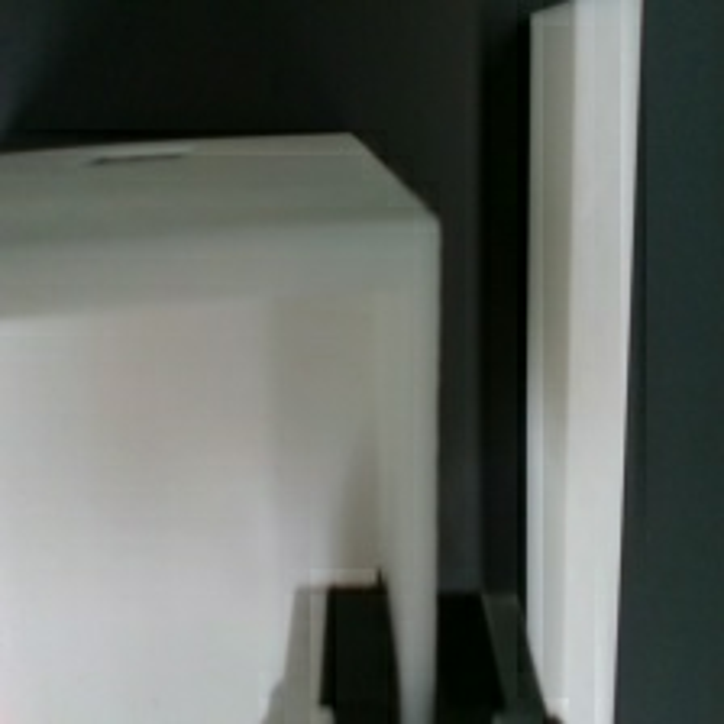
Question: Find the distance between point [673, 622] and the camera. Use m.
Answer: 0.218

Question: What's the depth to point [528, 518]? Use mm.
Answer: 202

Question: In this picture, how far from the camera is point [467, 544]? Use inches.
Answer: 7.9

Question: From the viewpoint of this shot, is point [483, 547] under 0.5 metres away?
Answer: Yes.

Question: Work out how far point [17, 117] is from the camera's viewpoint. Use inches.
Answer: 6.2

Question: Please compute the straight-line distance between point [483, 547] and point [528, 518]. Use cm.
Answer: 1.9

